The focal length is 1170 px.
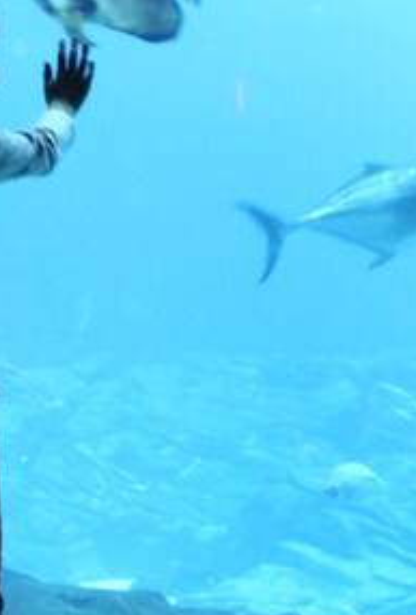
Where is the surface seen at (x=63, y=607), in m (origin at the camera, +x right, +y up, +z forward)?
(-1.02, -2.11, 8.51)

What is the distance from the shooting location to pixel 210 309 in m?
69.1

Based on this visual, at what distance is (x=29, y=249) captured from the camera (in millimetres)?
68664

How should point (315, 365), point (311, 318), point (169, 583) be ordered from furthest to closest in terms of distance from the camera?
point (311, 318) → point (315, 365) → point (169, 583)

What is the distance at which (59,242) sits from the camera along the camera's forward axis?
6934 centimetres

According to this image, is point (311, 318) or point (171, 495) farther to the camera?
point (311, 318)

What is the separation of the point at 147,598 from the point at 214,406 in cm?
1931

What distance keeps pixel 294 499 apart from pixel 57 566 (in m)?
5.73

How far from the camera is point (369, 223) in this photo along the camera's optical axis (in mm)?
8421

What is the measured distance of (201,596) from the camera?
19189 mm

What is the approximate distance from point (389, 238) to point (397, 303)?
53.1 metres

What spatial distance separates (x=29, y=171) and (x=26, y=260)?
66.3 metres

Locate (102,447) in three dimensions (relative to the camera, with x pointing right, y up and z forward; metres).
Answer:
(-2.34, -3.09, 26.48)

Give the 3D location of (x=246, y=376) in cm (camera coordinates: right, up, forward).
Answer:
(104, -182, 3145)

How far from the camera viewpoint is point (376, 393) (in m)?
24.8

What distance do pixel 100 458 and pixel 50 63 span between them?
24.0m

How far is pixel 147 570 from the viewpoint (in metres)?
22.6

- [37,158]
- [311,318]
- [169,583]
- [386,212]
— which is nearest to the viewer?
[37,158]

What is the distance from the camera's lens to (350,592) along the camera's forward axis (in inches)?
688

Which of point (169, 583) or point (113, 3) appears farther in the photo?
point (169, 583)

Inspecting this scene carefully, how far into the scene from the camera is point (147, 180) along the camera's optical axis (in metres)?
78.4

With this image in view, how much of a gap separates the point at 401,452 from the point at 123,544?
19.2ft
